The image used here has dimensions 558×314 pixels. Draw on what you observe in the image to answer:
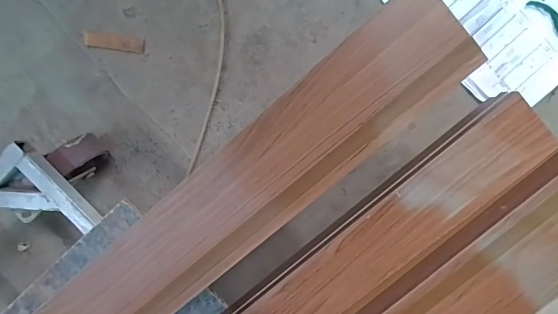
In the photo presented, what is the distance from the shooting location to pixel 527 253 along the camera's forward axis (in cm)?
43.8

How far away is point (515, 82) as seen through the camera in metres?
0.694

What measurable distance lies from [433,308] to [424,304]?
0.046ft

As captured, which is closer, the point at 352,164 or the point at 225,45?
the point at 352,164

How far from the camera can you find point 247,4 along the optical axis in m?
0.712

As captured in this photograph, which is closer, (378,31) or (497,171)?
(378,31)

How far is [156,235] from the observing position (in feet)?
1.505

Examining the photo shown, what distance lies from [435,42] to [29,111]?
0.802 meters

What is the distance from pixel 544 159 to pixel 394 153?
30.1cm

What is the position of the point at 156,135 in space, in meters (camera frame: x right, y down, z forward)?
(-0.262, -0.047, 0.767)

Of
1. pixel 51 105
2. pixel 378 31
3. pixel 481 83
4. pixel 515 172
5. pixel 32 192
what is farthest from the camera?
pixel 51 105

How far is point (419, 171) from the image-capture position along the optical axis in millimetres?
476

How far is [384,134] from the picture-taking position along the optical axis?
431 mm

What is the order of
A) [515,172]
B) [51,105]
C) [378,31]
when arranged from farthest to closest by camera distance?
[51,105] → [515,172] → [378,31]

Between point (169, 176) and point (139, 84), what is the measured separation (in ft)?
0.672

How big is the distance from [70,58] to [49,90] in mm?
85

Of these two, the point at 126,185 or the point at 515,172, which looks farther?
the point at 126,185

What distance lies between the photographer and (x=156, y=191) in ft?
2.627

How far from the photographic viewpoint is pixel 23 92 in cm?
76.3

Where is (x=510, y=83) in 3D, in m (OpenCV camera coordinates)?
(0.448, -0.142, 0.695)

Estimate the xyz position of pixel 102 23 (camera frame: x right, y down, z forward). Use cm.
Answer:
(-36.2, -27.5, 73.7)

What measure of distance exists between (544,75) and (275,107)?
1.916 ft

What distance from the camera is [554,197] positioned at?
1.387ft
